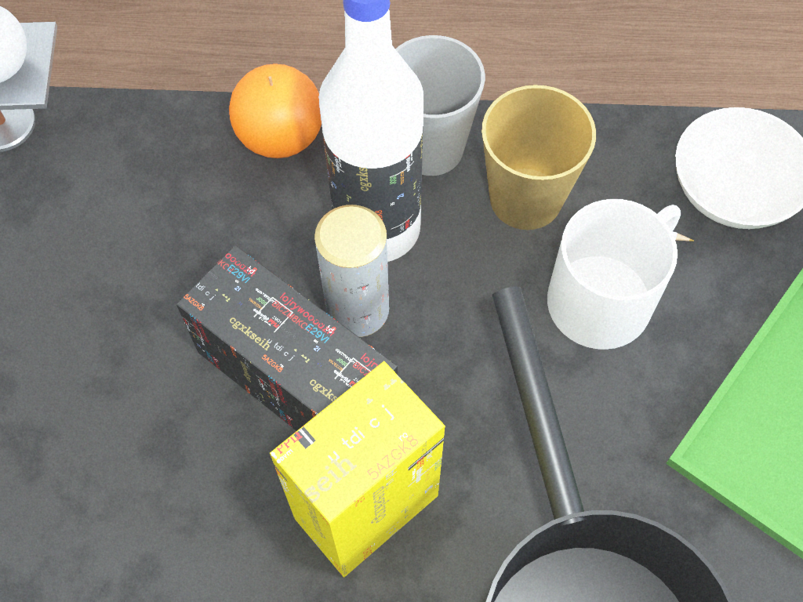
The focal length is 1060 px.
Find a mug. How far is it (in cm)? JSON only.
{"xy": [613, 266], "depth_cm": 91.1}
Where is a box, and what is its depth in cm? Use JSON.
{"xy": [274, 339], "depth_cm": 78.2}
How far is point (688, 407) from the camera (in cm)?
85.9
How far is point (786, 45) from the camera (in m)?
2.070
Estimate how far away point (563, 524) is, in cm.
72.6
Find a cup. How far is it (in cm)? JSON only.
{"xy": [535, 148], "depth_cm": 93.1}
